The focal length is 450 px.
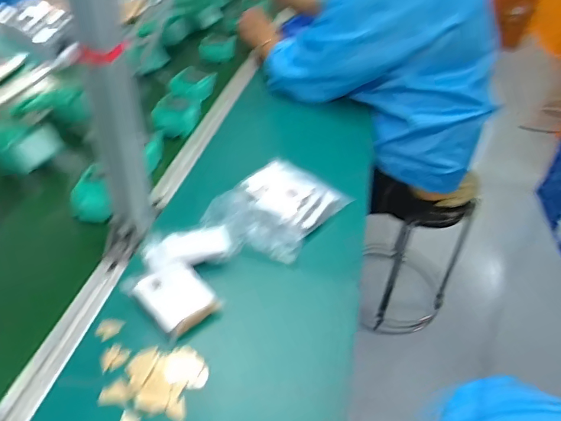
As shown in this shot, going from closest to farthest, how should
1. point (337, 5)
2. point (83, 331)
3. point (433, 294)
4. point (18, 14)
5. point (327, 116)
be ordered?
point (83, 331), point (337, 5), point (327, 116), point (18, 14), point (433, 294)

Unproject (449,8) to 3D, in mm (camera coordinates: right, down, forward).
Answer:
(331, -395, 896)

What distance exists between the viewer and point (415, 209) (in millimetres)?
1155

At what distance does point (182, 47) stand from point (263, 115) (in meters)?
0.296

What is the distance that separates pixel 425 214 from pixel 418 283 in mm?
430

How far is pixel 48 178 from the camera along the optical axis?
762 mm

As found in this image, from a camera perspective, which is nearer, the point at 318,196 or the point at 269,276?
the point at 269,276

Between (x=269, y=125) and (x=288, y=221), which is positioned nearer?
(x=288, y=221)

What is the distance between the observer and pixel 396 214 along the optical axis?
4.046 ft

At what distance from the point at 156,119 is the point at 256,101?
262 millimetres

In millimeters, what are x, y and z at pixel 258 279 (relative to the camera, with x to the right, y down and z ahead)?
(-29, 92, 606)

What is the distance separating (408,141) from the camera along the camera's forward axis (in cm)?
100.9

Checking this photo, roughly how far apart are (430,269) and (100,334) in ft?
3.571

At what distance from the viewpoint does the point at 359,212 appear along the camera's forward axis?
0.692 meters

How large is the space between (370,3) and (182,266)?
65.8cm

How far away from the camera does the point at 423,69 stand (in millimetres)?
941

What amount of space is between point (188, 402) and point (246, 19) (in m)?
1.089

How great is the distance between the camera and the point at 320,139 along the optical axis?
107.9 centimetres

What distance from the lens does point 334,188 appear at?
112.8 cm

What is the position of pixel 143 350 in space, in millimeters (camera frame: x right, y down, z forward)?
(-150, 154, 498)

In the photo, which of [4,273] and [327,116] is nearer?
[4,273]

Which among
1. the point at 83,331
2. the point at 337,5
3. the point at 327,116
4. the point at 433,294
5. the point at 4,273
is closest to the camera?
the point at 83,331

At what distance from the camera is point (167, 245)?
23.58 inches
